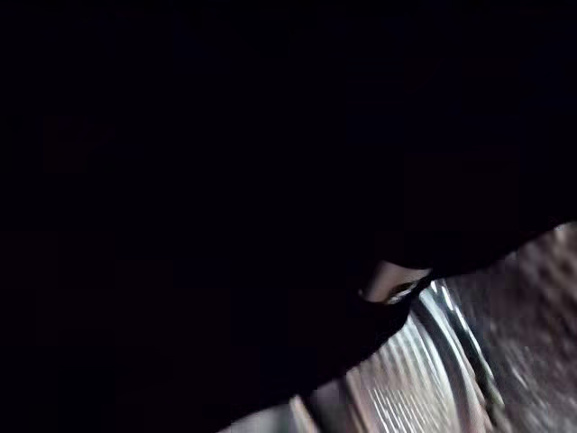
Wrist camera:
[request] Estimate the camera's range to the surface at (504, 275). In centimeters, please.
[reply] Around 12.6 cm.
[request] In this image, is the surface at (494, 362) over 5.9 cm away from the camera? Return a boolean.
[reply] True
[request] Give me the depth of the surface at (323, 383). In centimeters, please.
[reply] Around 9.1 cm.
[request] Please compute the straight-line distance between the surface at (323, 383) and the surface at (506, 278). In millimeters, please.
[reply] Around 96 mm.
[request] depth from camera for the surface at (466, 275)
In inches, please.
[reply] Around 5.4 in.
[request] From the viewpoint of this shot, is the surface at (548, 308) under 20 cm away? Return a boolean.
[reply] True
